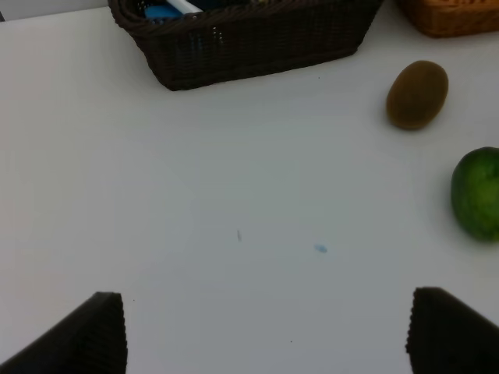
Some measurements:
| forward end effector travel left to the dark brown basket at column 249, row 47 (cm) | 40.7 |
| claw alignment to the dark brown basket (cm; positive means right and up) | -0.5, 1.8 |
